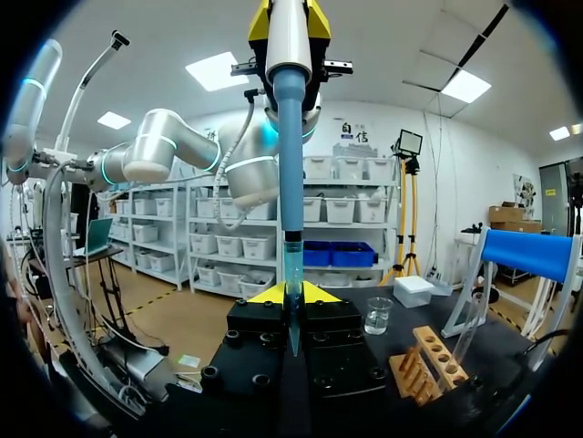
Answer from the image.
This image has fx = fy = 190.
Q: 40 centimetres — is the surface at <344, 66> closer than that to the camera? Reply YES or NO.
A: YES
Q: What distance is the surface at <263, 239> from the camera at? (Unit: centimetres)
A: 192.8
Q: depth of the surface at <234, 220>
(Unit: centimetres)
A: 200.5
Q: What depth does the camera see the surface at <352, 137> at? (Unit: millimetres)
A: 2320
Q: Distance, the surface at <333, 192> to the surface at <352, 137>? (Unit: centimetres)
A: 80.8
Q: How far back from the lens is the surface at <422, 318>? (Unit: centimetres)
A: 40.0
